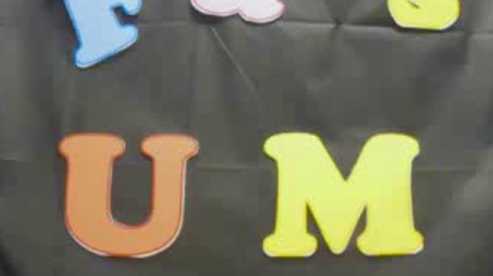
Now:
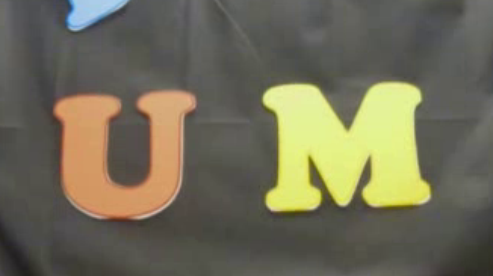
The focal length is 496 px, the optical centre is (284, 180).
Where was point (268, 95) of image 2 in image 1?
[269, 143]
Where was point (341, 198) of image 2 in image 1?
[335, 246]
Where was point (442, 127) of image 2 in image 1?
[438, 178]
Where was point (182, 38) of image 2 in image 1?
[187, 81]
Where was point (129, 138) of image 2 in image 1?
[132, 178]
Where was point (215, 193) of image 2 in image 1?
[214, 236]
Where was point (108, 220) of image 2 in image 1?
[109, 258]
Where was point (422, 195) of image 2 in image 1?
[415, 245]
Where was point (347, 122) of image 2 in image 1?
[345, 172]
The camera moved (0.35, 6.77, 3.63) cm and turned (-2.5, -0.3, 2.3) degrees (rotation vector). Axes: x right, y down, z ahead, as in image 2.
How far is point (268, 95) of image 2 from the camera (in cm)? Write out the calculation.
In image 1: (269, 143)
Lens distortion: too large to triangulate
Depth by eye ≈ 106.7 cm
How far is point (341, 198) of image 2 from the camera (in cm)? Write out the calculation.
In image 1: (335, 246)
Lens distortion: too large to triangulate
Depth by eye ≈ 103.8 cm
